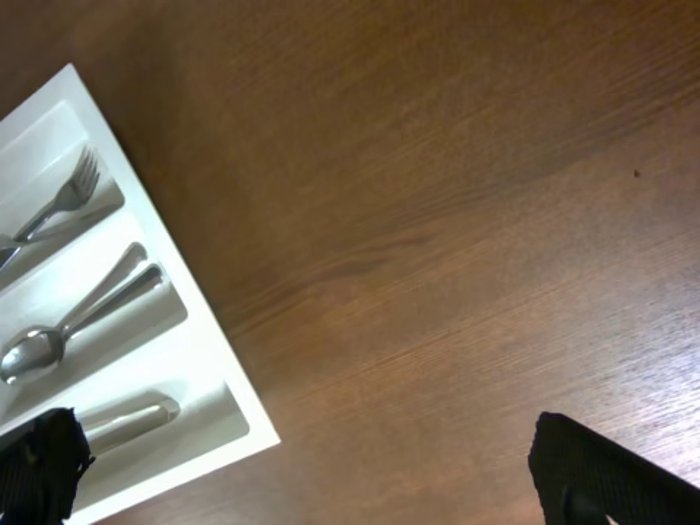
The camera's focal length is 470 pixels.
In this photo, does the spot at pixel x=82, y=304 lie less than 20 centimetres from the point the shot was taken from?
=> no
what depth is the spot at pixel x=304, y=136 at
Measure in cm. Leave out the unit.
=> 37.7
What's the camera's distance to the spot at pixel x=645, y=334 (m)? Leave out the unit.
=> 0.362
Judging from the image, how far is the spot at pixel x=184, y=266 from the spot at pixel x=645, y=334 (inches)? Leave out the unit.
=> 13.5
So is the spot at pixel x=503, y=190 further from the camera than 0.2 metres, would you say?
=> yes
